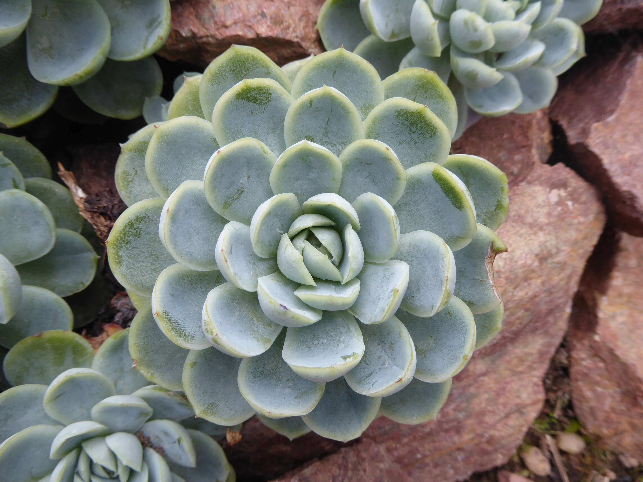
### What is the distance between the camera and the powdery blue-green leaf at <138, 247>, in inches?
That's 6.5in.

### the rosette of small succulent at <309, 245> how wide
I need it in inches.
Looks like 5.2in.

### Looking at the powdery blue-green leaf at <138, 247>, how wide is it, in inches?
1.2in or so.

### gripper aperture needed for the succulent leaf at <324, 347>, in inches?
Probably around 1.0in.

### Tell me the distance between the powdery blue-green leaf at <138, 247> and the succulent leaf at <324, 347>. I need it in inches.
Straight line: 2.8in.

